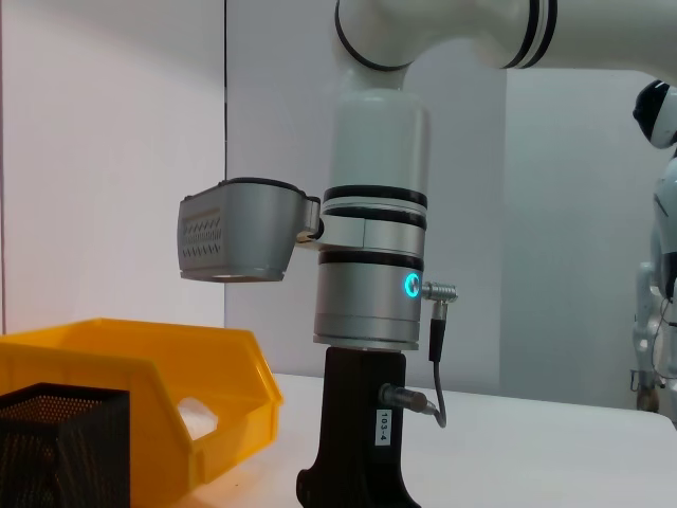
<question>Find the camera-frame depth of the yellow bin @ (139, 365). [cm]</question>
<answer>Somewhere near 47.0 cm.</answer>
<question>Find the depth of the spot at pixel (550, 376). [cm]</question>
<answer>Somewhere near 269.5 cm.</answer>
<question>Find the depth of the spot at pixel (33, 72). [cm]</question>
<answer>Somewhere near 61.4 cm.</answer>
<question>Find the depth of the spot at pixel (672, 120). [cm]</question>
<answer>Somewhere near 190.3 cm.</answer>
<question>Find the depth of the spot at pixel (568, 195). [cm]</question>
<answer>Somewhere near 263.8 cm.</answer>
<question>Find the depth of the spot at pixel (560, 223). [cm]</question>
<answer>Somewhere near 265.1 cm.</answer>
